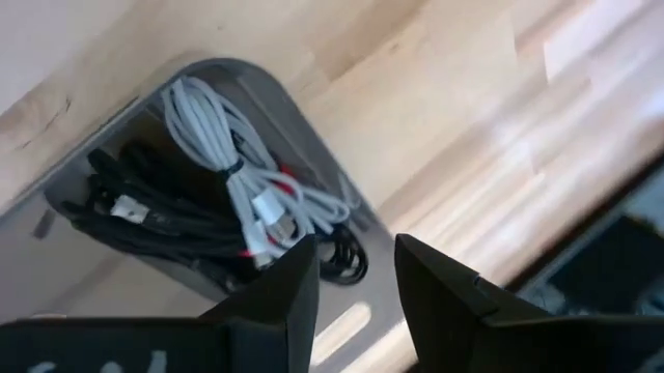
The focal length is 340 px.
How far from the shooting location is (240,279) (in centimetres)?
20.6

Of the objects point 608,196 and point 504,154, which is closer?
point 504,154

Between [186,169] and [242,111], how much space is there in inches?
1.81

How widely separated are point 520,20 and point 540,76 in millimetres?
62

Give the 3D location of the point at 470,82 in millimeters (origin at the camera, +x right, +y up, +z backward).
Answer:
(107, 83, -262)

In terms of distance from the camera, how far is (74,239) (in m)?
0.193

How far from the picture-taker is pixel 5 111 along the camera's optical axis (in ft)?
0.504

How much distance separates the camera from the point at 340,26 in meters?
0.199

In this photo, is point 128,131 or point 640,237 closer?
point 128,131

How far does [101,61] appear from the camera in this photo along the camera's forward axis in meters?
0.159

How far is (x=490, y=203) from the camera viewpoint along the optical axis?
0.355 metres

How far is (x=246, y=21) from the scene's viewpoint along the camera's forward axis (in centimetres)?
17.7

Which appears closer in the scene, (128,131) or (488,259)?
(128,131)

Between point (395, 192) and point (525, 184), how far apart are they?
17.5cm

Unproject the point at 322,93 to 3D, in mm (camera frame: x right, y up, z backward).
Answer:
(-7, 60, -215)

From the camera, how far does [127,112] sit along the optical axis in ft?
0.568

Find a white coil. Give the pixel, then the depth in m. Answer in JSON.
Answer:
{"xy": [238, 170], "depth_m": 0.178}

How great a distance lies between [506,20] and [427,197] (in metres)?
0.152
